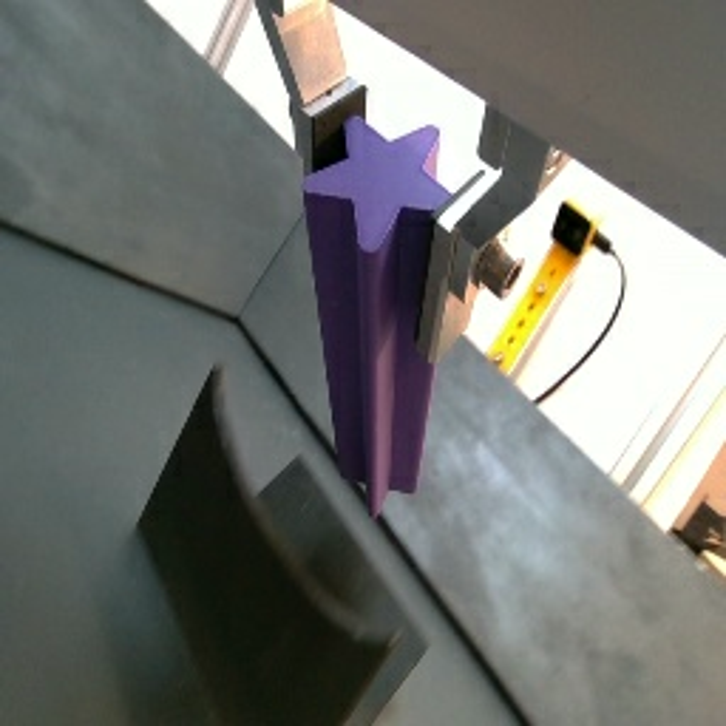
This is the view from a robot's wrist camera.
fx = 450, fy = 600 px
The estimated depth of the spot at (310, 443) from the camera is seventeen inches.
The camera sees the spot at (324, 531) at a depth of eleven inches.
Seen from the camera, the spot at (350, 214) lies at a depth of five inches.
The z-distance from the camera to the spot at (619, 412) is twenty-one inches.
Going straight from the spot at (619, 412) to the spot at (449, 112) covers sixteen inches.
The picture puts the spot at (449, 112) at a depth of twenty-seven inches.
